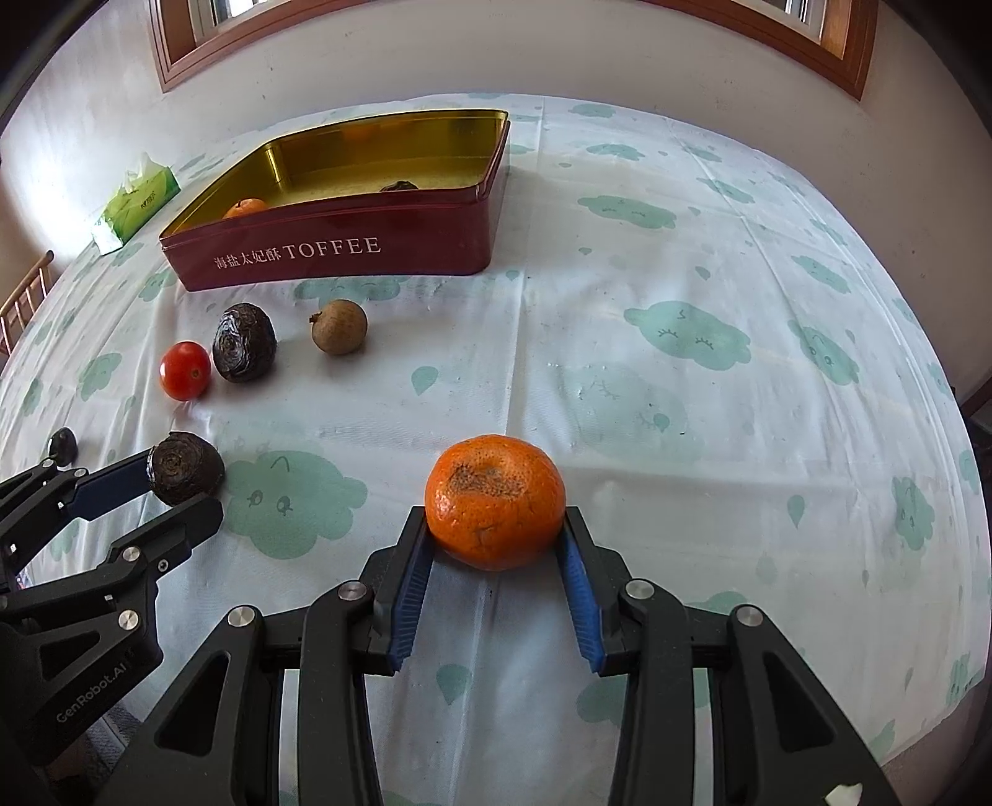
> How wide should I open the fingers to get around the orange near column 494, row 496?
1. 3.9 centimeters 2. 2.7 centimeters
1. 3.9 centimeters
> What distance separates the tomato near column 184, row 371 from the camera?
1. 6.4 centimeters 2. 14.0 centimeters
2. 14.0 centimeters
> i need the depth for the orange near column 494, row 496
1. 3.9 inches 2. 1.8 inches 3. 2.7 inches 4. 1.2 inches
1. 3.9 inches
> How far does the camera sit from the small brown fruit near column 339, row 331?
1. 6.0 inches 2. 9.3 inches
1. 6.0 inches
